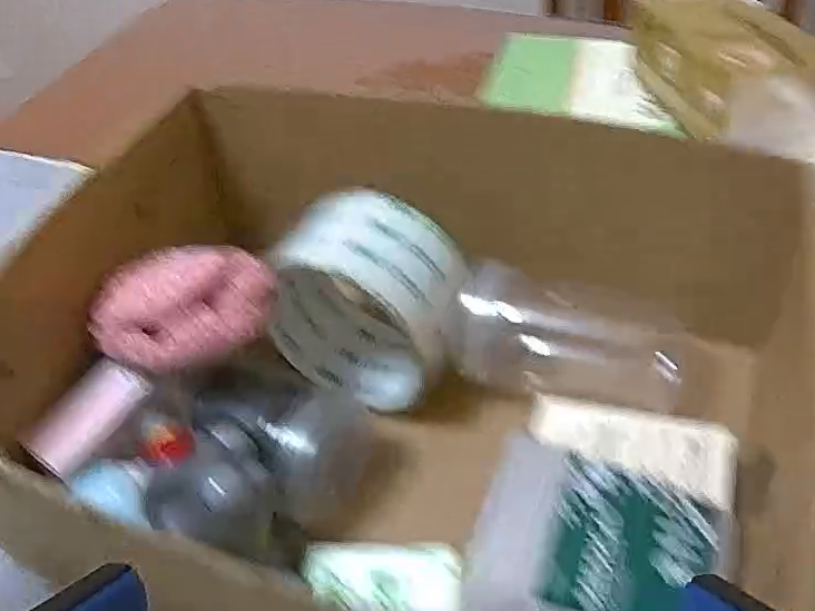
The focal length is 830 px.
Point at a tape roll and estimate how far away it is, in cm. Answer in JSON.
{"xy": [372, 277], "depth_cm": 30.1}
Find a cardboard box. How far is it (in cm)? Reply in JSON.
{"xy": [699, 232], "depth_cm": 32.5}
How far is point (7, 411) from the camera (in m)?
0.299
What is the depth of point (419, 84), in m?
0.561
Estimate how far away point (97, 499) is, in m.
0.287
